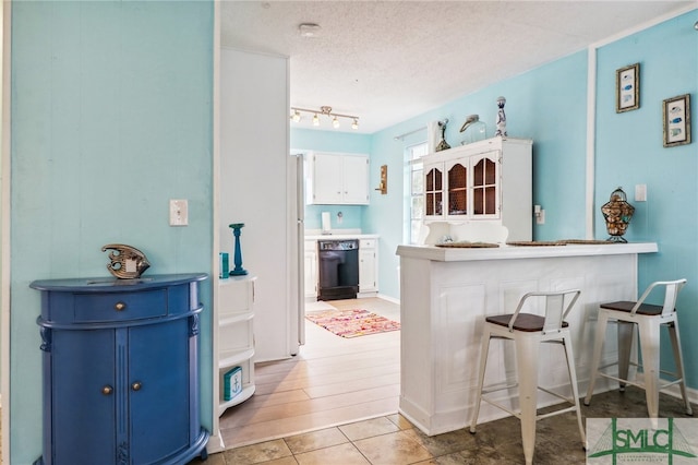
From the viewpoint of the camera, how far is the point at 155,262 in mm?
2111

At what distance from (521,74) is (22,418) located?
4.43 m

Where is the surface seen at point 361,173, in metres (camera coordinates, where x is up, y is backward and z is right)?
(0.93, -6.88, 0.20)

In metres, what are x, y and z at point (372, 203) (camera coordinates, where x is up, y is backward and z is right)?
(0.45, -6.91, 0.37)

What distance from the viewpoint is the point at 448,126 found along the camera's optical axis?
5156mm

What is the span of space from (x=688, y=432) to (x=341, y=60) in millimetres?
3490

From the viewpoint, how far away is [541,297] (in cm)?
268

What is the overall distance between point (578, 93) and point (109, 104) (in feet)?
11.2

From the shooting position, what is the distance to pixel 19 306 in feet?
6.25

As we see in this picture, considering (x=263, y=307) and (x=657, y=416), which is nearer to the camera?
(x=657, y=416)

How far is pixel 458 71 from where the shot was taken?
409 cm

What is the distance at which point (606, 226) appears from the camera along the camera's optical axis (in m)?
3.20

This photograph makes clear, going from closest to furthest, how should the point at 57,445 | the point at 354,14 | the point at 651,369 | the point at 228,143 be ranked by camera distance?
the point at 57,445 < the point at 651,369 < the point at 354,14 < the point at 228,143

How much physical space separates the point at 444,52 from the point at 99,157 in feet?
9.05

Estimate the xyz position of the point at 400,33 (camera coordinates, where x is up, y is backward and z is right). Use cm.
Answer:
(147, -325, 38)

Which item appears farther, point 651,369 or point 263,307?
point 263,307

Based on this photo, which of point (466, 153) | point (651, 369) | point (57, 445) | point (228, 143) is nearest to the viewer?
point (57, 445)

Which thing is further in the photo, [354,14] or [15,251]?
[354,14]

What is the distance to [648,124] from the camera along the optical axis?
3.07 meters

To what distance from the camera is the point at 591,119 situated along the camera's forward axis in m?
3.47

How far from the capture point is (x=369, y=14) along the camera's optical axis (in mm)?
2961

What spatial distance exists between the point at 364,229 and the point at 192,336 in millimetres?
5241

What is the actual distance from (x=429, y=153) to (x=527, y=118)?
1.41 m
